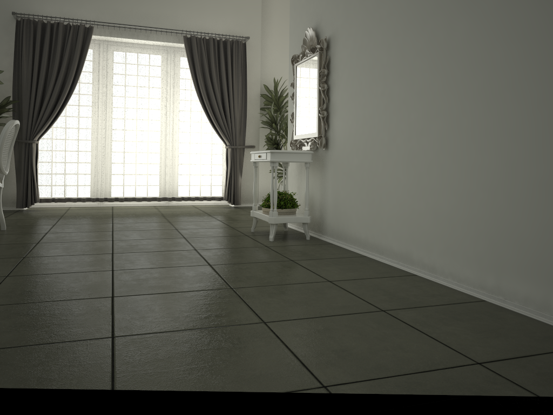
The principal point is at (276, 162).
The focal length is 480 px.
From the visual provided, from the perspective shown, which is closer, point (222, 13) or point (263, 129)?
point (222, 13)

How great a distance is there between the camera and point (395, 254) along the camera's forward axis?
3.26 meters

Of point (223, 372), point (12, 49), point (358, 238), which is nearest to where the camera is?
point (223, 372)

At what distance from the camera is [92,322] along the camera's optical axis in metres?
2.02

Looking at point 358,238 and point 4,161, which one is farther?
point 4,161

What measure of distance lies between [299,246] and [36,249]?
2.06 meters

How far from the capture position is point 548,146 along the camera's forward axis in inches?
83.8

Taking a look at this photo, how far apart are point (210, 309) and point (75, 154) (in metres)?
5.24

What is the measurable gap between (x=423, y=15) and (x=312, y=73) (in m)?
1.61

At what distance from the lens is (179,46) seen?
23.9 feet

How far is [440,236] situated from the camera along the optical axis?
2.82 meters

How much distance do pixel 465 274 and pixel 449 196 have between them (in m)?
0.44

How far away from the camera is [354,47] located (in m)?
3.87

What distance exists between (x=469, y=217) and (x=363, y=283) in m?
0.69

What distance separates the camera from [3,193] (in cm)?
652

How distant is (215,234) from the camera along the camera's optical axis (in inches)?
180

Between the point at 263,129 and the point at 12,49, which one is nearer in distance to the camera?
the point at 12,49

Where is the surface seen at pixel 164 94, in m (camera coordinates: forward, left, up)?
(7.19, 1.69, 1.03)

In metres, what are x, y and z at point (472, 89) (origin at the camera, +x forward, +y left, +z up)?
(2.59, -1.06, 0.39)

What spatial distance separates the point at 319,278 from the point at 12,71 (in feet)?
18.8

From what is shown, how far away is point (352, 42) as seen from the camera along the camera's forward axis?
390cm

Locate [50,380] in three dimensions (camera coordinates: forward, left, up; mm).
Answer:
(1479, 701, -675)

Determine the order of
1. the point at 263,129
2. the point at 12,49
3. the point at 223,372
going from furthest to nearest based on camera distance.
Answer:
the point at 263,129, the point at 12,49, the point at 223,372
